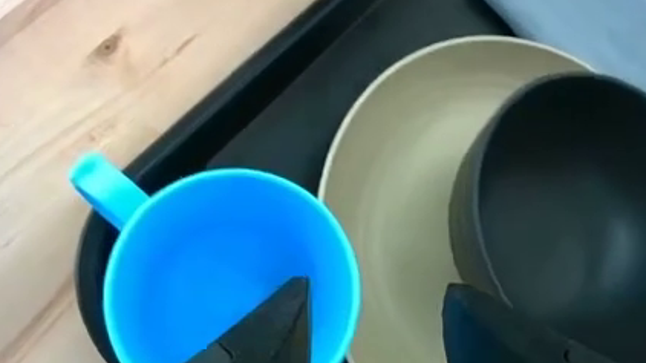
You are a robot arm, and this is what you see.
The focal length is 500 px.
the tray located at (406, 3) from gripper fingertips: 11.3 in.
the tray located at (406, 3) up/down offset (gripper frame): 3.0 in up.
